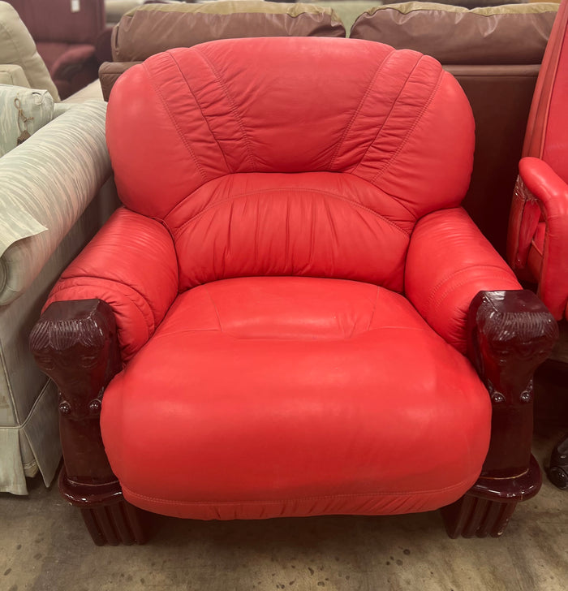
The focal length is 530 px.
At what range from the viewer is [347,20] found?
2688mm

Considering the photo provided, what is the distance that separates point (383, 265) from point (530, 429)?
0.56 m

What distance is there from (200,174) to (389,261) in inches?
22.4

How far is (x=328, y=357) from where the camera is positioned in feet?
3.57

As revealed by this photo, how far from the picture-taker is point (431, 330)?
1.24m

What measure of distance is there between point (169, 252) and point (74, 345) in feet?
1.56

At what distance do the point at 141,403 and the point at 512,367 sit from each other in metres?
0.72

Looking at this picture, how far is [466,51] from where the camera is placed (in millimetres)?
1595

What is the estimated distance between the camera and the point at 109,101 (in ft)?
4.54

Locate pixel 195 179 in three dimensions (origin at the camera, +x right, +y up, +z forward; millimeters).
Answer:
(-242, 315, 1436)

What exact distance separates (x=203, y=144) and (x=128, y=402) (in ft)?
2.43

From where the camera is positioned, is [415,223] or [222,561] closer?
[222,561]

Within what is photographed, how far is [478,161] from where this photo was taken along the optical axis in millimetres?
1752

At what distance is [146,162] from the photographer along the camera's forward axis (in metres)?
1.38

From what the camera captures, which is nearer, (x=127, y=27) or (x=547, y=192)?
(x=547, y=192)

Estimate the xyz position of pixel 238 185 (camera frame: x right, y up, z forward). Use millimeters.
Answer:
(-128, 307, 1473)

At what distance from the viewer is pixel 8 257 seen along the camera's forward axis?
1.06 meters

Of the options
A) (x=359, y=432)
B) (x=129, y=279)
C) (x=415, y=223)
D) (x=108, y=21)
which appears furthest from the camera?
(x=108, y=21)

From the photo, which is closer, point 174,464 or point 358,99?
point 174,464

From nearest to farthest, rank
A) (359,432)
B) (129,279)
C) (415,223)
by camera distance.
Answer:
(359,432) → (129,279) → (415,223)

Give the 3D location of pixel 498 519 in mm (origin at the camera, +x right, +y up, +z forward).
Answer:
(503, -524, 1234)

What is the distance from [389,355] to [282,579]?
1.91ft

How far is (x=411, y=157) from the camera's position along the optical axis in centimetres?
142
